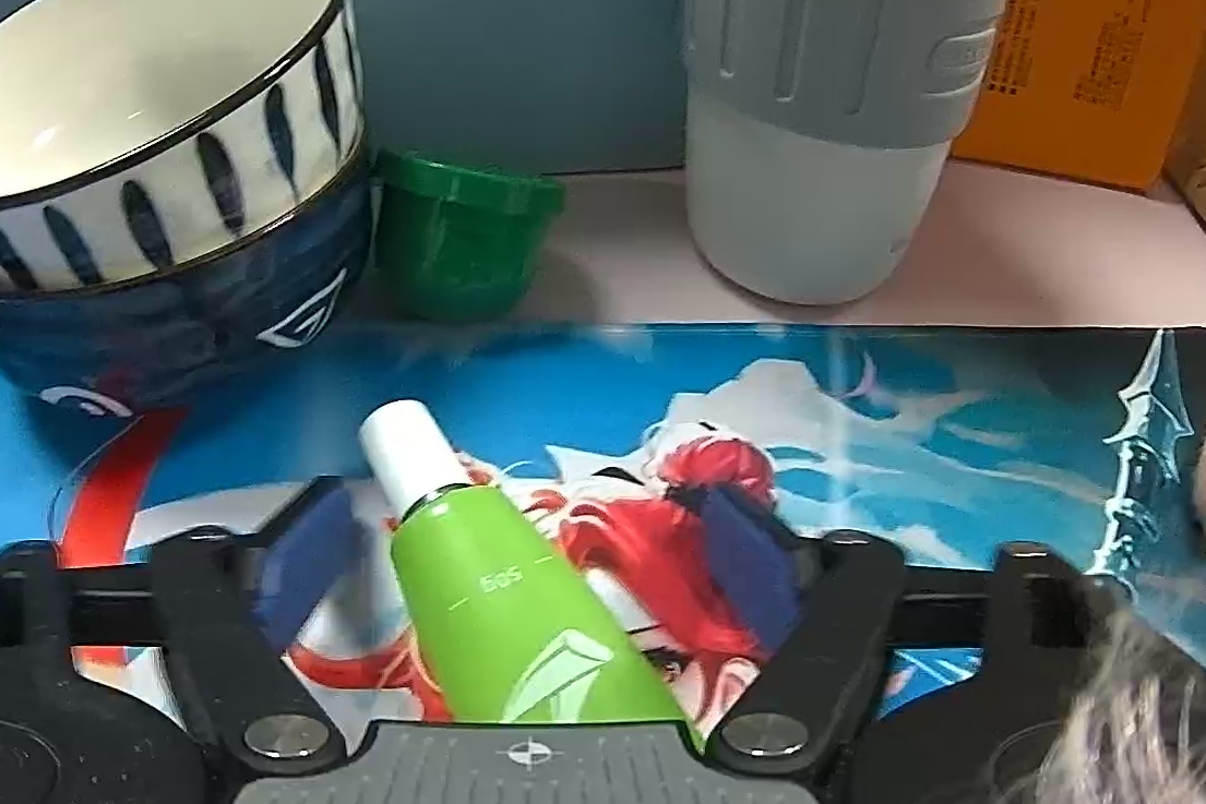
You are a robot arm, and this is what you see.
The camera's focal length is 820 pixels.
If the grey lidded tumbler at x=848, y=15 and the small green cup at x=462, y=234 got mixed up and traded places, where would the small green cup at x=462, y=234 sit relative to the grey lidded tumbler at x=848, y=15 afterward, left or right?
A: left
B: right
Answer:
B
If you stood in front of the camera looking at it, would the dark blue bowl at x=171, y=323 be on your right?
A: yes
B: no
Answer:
A
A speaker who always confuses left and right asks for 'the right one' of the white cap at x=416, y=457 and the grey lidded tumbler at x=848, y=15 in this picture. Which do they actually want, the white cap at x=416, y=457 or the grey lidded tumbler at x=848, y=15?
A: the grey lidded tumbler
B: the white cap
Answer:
B
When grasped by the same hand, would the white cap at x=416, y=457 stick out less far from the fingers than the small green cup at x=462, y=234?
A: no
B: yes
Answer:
B
